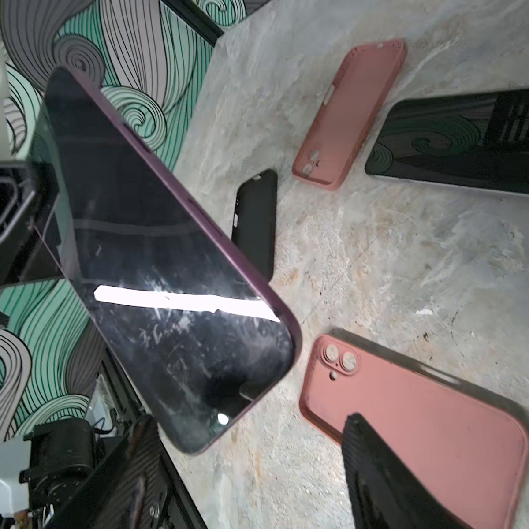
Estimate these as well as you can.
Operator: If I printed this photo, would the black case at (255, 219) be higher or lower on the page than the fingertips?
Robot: higher
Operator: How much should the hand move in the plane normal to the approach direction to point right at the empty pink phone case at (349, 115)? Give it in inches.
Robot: right: 4.5 inches; up: 2.9 inches
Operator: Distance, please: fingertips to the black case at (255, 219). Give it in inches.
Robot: ~12.6 inches
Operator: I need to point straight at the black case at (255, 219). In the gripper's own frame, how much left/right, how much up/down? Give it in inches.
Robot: right: 0.6 inches; down: 1.8 inches
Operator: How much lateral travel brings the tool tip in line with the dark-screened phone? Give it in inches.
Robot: left: 1.1 inches
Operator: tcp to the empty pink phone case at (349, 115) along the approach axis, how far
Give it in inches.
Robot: ~11.5 inches
